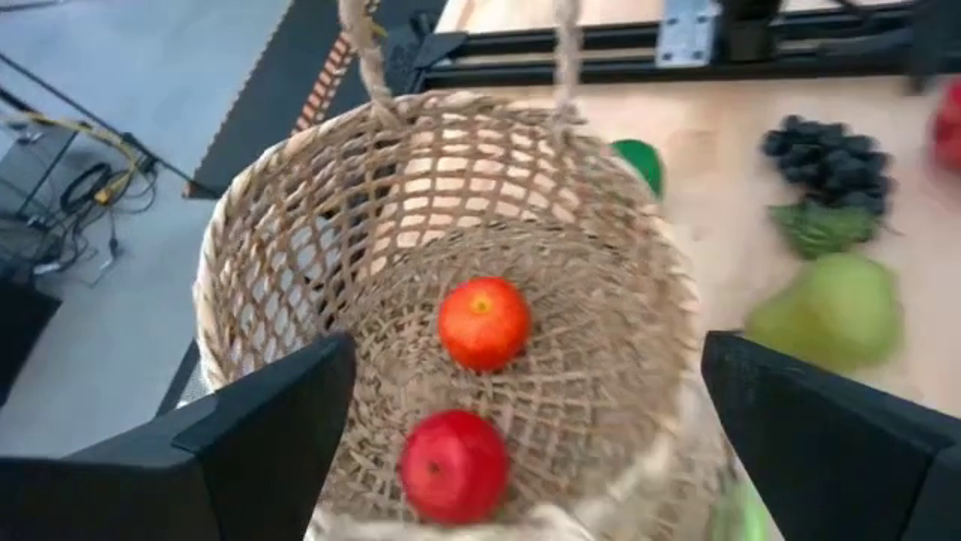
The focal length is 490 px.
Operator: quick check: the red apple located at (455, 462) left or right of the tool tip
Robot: Left.
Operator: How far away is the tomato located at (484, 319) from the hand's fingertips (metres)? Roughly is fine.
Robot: Approx. 0.27 metres.
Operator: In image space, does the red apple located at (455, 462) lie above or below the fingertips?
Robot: Below.
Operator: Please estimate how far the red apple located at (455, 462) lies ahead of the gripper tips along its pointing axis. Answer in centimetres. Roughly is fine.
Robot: Approx. 17 centimetres.
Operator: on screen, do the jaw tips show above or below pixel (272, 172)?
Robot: Below.
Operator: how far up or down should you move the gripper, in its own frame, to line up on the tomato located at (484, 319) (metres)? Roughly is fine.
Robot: Down 0.10 metres.
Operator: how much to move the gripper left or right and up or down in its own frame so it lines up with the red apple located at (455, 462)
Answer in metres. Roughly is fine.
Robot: Left 0.03 metres, down 0.18 metres.
